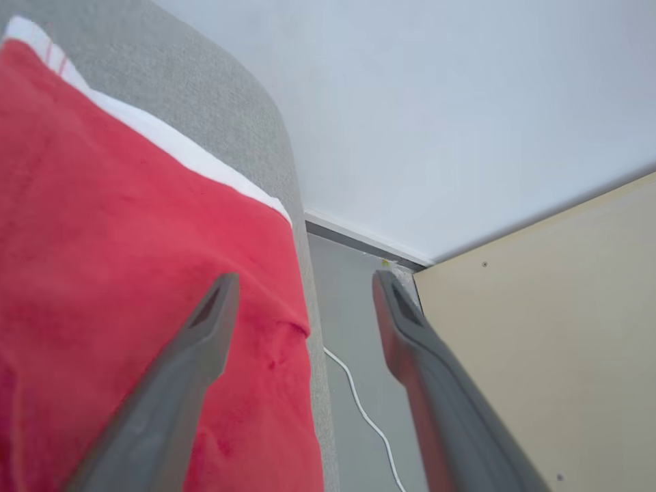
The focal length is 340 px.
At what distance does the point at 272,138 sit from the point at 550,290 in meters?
0.696

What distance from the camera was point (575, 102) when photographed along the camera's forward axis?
1.744ft

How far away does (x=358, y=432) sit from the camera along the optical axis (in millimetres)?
624

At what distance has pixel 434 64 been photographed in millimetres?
461

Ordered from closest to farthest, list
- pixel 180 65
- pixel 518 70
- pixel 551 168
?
pixel 180 65 → pixel 518 70 → pixel 551 168

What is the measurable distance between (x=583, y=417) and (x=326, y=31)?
30.07 inches

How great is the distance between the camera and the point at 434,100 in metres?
0.508

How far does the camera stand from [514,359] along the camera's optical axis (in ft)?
2.362

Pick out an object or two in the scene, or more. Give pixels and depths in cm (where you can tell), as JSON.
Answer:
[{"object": "garment", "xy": [49, 272]}, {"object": "beige panel", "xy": [596, 327], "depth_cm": 62.0}, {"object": "white cable", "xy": [362, 411]}]

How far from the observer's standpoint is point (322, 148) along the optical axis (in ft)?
1.846

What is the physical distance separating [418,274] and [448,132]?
53.0 cm

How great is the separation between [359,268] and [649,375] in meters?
0.584

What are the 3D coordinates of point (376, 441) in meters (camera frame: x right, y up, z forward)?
(0.097, -0.391, 0.640)

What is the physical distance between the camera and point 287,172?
26.8 centimetres

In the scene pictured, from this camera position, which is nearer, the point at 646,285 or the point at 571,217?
the point at 646,285

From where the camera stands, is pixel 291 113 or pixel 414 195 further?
pixel 414 195

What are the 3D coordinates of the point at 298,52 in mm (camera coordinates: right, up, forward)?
(-36, 237, 422)

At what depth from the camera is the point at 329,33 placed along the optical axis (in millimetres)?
409
